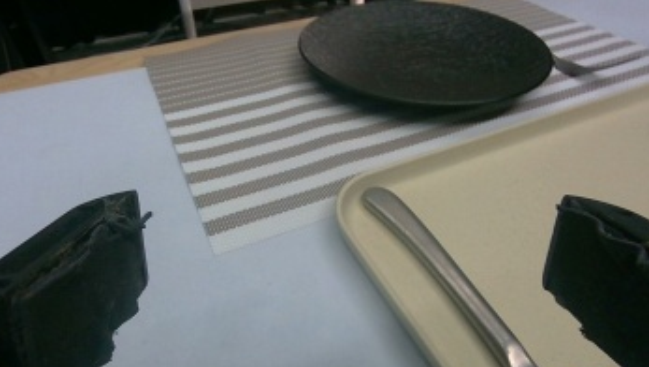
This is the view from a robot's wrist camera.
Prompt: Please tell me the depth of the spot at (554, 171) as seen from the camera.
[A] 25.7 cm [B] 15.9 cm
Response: [A]

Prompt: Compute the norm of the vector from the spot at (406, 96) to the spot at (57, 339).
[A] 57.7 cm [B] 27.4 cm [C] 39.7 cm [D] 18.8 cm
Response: [B]

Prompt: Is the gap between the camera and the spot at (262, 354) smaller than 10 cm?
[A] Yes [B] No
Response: [B]

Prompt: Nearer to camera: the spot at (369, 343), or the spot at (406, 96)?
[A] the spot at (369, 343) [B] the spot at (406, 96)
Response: [A]

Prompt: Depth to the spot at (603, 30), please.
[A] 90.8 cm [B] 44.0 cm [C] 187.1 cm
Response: [B]

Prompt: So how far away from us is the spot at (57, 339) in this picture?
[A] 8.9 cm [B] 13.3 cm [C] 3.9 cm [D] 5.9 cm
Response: [D]

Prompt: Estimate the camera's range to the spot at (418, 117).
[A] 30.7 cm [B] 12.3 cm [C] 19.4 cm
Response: [A]

